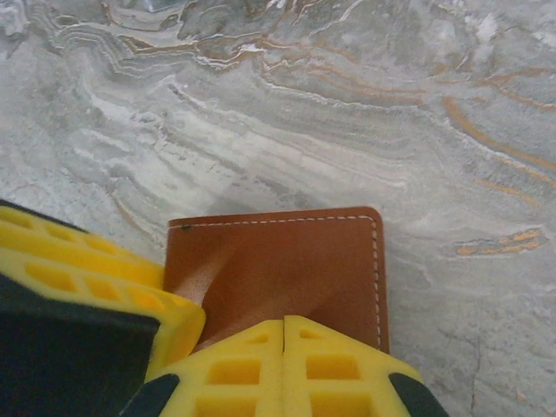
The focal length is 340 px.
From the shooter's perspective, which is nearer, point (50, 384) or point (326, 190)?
point (50, 384)

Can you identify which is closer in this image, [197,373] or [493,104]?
[197,373]

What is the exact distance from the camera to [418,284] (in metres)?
0.106

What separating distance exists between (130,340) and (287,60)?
0.366 feet

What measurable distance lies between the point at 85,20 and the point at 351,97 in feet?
0.478

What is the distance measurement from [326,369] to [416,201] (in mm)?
63

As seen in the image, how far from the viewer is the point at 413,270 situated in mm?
107

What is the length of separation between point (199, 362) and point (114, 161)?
0.371ft

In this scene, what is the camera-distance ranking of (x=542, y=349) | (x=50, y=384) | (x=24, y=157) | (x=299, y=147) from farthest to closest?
(x=24, y=157), (x=299, y=147), (x=542, y=349), (x=50, y=384)

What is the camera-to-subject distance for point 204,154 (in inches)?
5.41

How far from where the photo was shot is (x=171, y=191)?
0.139m

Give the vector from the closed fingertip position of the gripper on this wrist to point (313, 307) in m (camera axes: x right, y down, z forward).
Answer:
(0.009, -0.007, 0.005)

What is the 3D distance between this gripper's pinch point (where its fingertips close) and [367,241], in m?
0.036

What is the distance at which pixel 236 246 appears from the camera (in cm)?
10.8

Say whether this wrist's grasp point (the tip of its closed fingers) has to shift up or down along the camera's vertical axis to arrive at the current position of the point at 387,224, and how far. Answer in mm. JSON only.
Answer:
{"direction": "up", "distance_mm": 30}

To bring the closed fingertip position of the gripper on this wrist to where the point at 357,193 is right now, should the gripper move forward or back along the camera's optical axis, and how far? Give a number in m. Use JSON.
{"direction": "forward", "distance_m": 0.023}

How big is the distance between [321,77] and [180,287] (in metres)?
0.091

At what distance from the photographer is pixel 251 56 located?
0.452 ft

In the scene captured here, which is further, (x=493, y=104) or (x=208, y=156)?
(x=208, y=156)

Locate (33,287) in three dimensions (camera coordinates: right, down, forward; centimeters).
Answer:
(-4.6, 1.5, 6.3)

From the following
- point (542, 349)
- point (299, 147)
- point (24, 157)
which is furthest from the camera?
point (24, 157)

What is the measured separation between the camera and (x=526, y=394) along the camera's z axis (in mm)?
93

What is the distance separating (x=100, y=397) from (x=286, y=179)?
0.277 ft

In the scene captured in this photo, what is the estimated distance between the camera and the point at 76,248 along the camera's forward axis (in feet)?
0.315

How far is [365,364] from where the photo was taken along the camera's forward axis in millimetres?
67

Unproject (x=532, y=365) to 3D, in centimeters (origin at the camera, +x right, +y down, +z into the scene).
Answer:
(7.1, 4.4, 9.4)

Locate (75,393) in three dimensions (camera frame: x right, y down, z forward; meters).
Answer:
(-0.040, 0.036, 0.065)
